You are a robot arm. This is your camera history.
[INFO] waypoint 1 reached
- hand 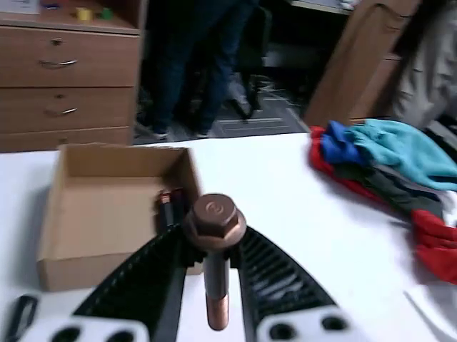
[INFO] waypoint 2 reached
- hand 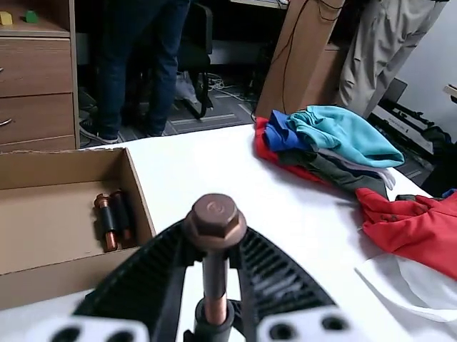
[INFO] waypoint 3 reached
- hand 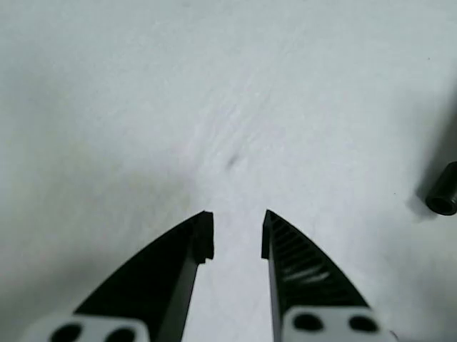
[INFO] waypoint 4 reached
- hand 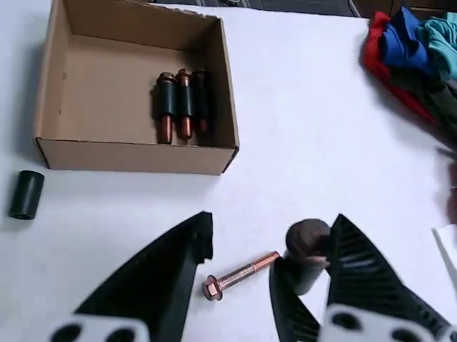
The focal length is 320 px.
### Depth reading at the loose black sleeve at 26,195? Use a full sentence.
From the viewpoint of this photo, the loose black sleeve at 26,195 is 24.0 cm away.

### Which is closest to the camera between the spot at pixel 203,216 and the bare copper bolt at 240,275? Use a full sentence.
For the spot at pixel 203,216 versus the bare copper bolt at 240,275, closer to the camera is the spot at pixel 203,216.

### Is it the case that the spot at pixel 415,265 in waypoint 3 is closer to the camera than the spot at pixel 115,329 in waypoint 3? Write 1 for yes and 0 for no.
0

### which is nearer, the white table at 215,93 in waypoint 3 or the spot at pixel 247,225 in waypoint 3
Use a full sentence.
Between the white table at 215,93 in waypoint 3 and the spot at pixel 247,225 in waypoint 3, the one that comes first in depth is the spot at pixel 247,225 in waypoint 3.

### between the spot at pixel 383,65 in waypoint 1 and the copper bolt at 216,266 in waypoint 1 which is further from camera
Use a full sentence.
Of the spot at pixel 383,65 in waypoint 1 and the copper bolt at 216,266 in waypoint 1, the one sitting further away is the spot at pixel 383,65 in waypoint 1.

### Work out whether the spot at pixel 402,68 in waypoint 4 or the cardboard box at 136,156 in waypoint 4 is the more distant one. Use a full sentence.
Of the two, the spot at pixel 402,68 in waypoint 4 and the cardboard box at 136,156 in waypoint 4, the farther is the spot at pixel 402,68 in waypoint 4.

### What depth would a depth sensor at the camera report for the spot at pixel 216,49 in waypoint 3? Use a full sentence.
The z-distance from the camera to the spot at pixel 216,49 in waypoint 3 is 23.5 cm.

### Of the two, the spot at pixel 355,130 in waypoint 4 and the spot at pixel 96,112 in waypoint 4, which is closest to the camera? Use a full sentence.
Of the spot at pixel 96,112 in waypoint 4 and the spot at pixel 355,130 in waypoint 4, the one nearer the lens is the spot at pixel 96,112 in waypoint 4.

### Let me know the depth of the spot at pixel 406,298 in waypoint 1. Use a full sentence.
The depth of the spot at pixel 406,298 in waypoint 1 is 38.0 cm.

